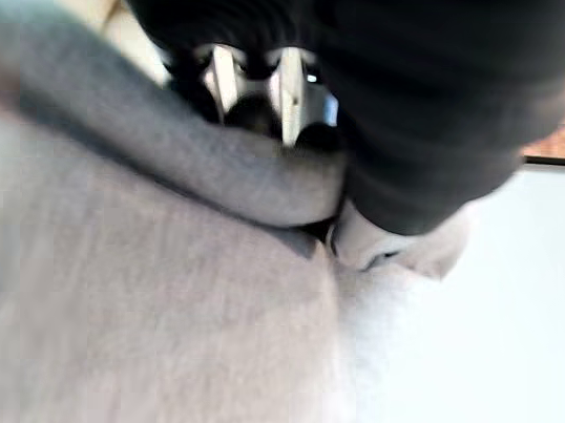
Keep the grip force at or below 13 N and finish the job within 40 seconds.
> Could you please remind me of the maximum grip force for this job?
13 N
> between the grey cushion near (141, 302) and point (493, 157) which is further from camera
the grey cushion near (141, 302)
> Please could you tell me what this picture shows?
A blurry close-up shows grey padded fabric surfaces, a dark rounded shape with a pale end, a bright white area at the right, and pale gripper parts at the top.
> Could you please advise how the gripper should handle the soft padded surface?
Press gently and avoid snagging it
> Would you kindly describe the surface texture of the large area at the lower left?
Soft, woven-looking fabric with faint streaks
